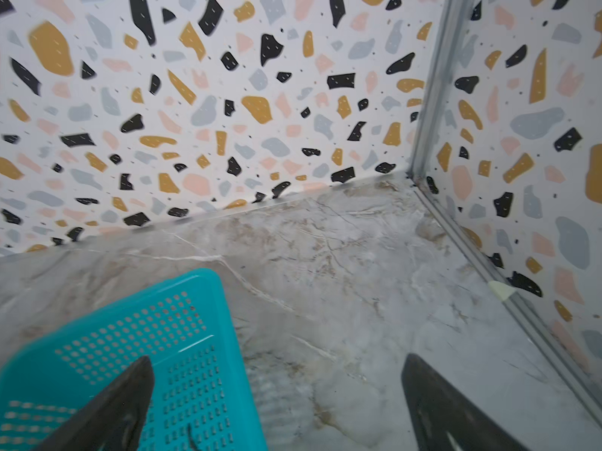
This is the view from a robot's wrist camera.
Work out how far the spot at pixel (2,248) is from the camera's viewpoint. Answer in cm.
53.8 cm
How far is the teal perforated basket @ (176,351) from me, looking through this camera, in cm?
35.4 cm
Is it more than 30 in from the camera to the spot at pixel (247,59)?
no
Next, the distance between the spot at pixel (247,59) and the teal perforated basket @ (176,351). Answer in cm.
44.7 cm
